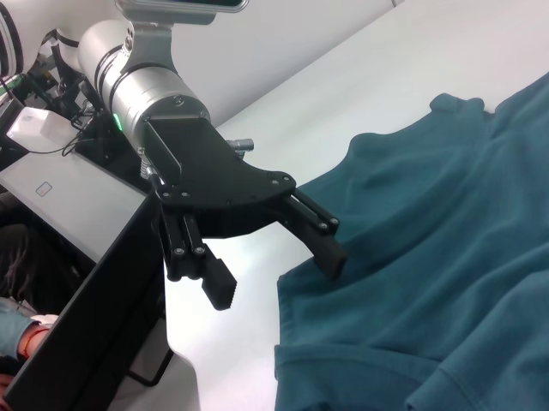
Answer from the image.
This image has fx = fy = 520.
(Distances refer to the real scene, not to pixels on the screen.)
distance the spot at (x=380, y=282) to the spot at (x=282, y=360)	8.1cm
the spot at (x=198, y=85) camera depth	79.9cm
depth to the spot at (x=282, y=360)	33.8cm
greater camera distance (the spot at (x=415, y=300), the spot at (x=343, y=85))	the spot at (x=343, y=85)
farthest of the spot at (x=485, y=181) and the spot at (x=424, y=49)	the spot at (x=424, y=49)
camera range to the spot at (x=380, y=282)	33.7cm
